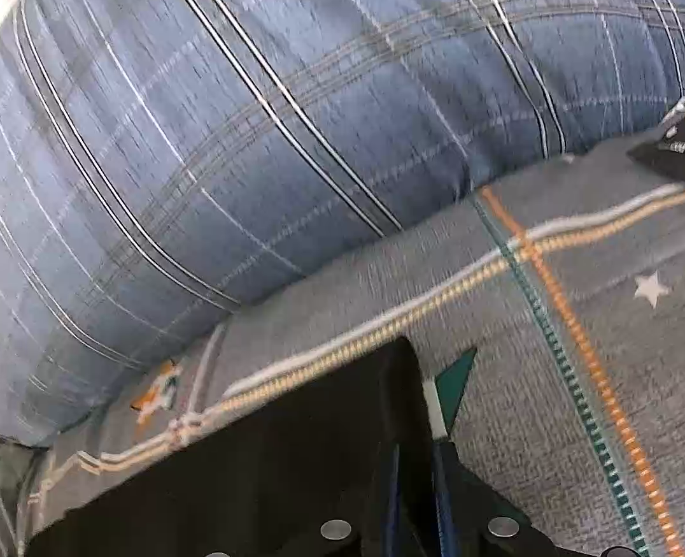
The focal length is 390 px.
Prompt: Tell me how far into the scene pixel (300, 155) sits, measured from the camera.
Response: 24.8 cm

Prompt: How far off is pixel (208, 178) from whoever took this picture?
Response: 26.1 cm

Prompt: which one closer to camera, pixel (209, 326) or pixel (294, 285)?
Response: pixel (294, 285)

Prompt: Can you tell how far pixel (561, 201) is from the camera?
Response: 18.1 cm

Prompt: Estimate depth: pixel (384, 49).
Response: 21.2 cm

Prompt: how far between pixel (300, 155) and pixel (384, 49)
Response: 8.6 cm

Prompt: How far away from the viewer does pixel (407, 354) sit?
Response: 16.3 cm

